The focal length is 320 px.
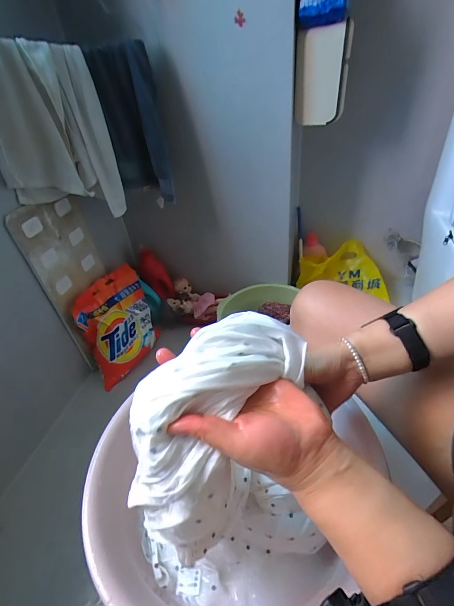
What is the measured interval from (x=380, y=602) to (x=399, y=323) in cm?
27.8

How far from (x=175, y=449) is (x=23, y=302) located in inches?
39.93

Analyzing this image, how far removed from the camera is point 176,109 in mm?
834

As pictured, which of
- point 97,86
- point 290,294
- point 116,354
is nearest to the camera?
point 97,86

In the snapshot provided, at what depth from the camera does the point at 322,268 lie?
1237 millimetres

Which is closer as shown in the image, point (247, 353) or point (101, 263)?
point (247, 353)

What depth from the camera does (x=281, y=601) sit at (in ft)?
1.250

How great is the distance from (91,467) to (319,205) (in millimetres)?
1100

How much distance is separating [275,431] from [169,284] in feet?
3.380

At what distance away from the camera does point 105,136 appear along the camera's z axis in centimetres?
76.2

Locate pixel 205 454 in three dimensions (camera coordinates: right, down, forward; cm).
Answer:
(-1.7, 12.1, 25.2)

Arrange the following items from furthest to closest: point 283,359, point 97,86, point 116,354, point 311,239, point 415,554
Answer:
point 311,239
point 116,354
point 97,86
point 283,359
point 415,554

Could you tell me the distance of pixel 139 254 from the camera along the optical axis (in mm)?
1119

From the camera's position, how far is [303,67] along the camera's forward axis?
34.53 inches

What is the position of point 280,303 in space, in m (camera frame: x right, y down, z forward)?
(0.193, 0.001, 1.144)

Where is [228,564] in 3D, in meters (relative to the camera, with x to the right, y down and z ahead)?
(0.001, 0.345, 0.418)

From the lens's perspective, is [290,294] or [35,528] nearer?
[35,528]

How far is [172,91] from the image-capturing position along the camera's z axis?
765mm

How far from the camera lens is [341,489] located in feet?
0.766

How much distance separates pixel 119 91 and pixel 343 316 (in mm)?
705

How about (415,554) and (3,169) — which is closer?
(415,554)

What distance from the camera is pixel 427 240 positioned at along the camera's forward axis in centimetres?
104.1

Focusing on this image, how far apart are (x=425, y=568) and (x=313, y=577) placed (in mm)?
252
